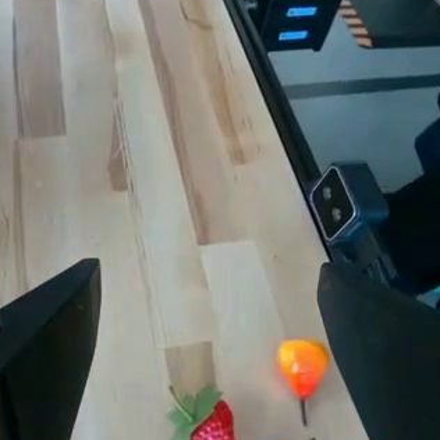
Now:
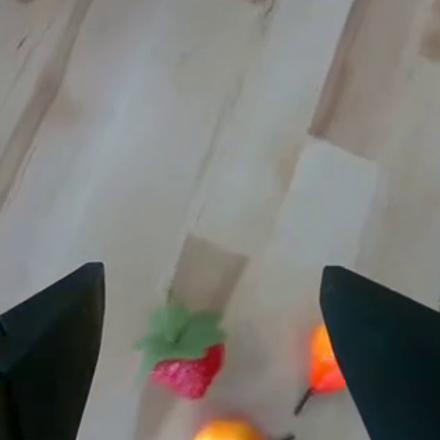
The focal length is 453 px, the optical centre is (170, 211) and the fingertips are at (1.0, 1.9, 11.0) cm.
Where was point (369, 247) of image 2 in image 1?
[278, 291]
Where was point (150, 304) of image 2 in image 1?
[165, 407]
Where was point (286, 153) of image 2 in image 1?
[192, 265]
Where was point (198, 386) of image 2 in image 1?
out of view
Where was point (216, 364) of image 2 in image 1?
[227, 416]
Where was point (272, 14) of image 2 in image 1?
[135, 190]
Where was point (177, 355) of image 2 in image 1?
[198, 424]
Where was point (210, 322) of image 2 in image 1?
[208, 390]
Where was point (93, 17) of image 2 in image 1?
[30, 256]
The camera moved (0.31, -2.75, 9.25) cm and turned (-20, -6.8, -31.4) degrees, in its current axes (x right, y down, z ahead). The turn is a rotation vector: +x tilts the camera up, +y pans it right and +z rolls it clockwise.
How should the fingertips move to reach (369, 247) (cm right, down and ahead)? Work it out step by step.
In image 1: (278, 291)
Lens distortion: small
Without the rotation = (278, 291) rotated by (20, 6.8, 31.4) degrees = (315, 199)
Parallax in x = 315 - 369 = -54 px
Pixels from centre = 315 - 170 = 145 px
Depth = (focal length * move right - pixels from centre * move ahead) / parallax = (453 * 0.31 - 145 * 9.25) / (-54) = (140.43 - 1341.25) / (-54) = -1200.82 / (-54) = 22.2 cm
Right of the camera ~ 9.9 cm
Down from the camera ~ 1.8 cm
From the fingertips = (right, down, depth) - fingertips = (9.9, 1.8, 22.2) - (1.0, 1.9, 11.0) = (8.9, -0.1, 11.2) cm
Is that point where the fingertips would close? no
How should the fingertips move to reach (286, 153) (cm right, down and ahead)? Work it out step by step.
In image 1: (192, 265)
Lens distortion: small
Without the rotation = (192, 265) rotated by (20, 6.8, 31.4) degrees = (256, 131)
Parallax in x = 256 - 286 = -30 px
Pixels from centre = 256 - 170 = 86 px
Depth = (focal length * move right - pixels from centre * move ahead) / parallax = (453 * 0.31 - 86 * 9.25) / (-30) = (140.43 - 795.5) / (-30) = -655.07 / (-30) = 21.8 cm
Right of the camera = (x - centre x) * depth / focal length = (286 - 170) * 21.8 / 453 = 5.6 cm
Down from the camera = (y - centre y) * depth / focal length = (153 - 211) * 21.8 / 453 = -2.8 cm
From the fingertips = (right, down, depth) - fingertips = (5.6, -2.8, 21.8) - (1.0, 1.9, 11.0) = (4.6, -4.7, 10.8) cm
Is that point where the fingertips would close? no
